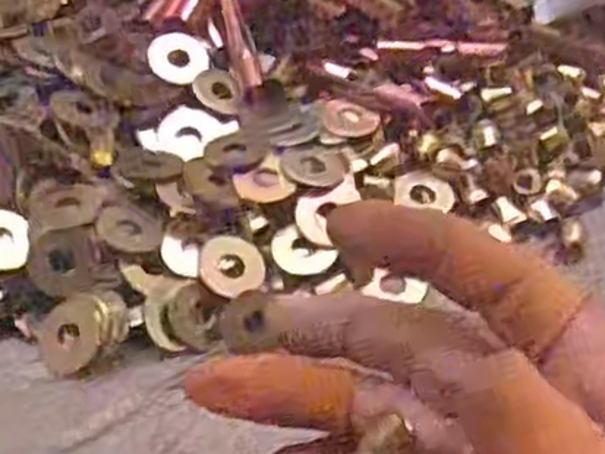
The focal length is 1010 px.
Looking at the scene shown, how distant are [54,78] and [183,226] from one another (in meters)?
0.068

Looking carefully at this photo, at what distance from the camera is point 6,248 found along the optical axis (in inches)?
11.87

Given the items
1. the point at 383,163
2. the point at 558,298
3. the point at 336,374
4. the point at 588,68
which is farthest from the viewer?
the point at 588,68

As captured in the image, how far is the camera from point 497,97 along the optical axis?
1.162 ft

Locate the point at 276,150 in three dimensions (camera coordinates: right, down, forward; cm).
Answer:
(-0.9, -2.5, 33.1)

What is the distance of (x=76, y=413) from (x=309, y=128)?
120 mm

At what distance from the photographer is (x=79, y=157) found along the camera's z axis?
322 mm

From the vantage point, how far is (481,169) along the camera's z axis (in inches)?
13.36

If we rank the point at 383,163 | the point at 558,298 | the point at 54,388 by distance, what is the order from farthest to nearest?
the point at 383,163 > the point at 54,388 > the point at 558,298

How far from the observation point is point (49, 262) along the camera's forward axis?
30.0 centimetres

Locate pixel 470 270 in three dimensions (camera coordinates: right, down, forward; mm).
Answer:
(38, 10, 225)

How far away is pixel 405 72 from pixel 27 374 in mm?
164

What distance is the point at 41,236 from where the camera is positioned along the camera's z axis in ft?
0.991

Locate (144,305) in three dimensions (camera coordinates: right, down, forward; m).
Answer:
(-0.047, 0.023, 0.303)

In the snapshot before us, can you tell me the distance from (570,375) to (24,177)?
0.180 m

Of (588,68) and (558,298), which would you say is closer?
(558,298)

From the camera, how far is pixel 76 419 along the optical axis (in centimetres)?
29.1

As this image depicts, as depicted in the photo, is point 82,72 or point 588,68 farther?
point 588,68

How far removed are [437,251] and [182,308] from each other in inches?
4.21

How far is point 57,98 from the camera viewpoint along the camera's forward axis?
0.330 m

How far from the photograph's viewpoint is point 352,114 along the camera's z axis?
0.344m

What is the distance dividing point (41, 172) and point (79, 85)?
37mm

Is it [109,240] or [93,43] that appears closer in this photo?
[109,240]
